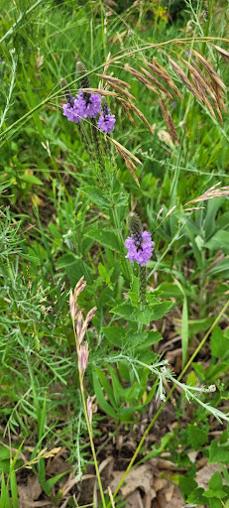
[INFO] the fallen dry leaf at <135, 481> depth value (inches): 21
